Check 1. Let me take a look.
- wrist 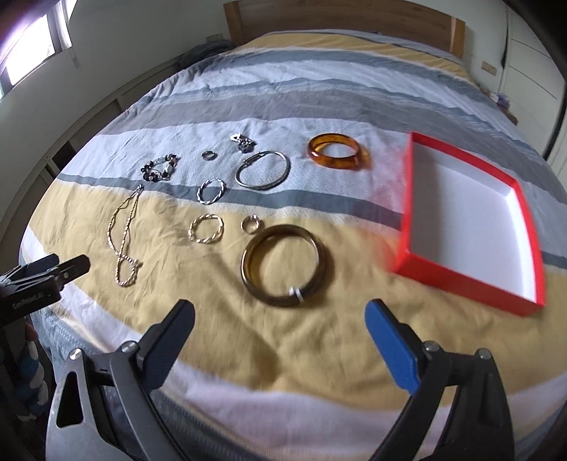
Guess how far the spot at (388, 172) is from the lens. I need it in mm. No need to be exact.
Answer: About 241 mm
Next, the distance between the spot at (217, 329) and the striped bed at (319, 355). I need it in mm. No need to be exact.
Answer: About 83 mm
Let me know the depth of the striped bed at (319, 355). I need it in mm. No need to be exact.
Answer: About 145 mm
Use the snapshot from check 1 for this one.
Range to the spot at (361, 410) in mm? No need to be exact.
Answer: About 114 mm
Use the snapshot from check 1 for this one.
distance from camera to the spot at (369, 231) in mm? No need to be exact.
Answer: About 195 mm
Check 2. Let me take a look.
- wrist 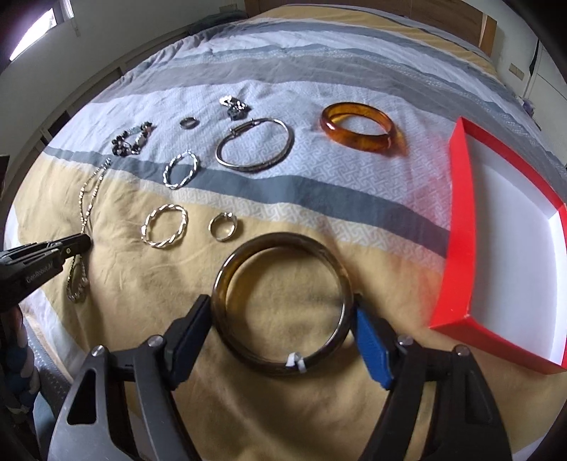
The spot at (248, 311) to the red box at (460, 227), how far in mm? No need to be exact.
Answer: About 141 mm
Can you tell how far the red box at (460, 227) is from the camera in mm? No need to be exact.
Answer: About 104 mm
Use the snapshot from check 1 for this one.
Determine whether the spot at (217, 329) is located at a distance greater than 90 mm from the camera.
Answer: Yes
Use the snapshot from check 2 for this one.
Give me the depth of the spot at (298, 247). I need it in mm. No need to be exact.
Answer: About 119 mm
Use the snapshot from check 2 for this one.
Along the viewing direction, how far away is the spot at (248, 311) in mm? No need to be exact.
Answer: About 112 mm
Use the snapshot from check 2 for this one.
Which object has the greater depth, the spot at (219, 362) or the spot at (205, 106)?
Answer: The spot at (205, 106)
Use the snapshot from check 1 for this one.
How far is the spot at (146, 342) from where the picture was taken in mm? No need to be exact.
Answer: About 66 mm
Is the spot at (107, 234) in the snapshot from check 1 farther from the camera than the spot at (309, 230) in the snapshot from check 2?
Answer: Yes
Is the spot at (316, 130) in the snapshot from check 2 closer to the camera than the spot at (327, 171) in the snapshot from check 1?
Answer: Yes
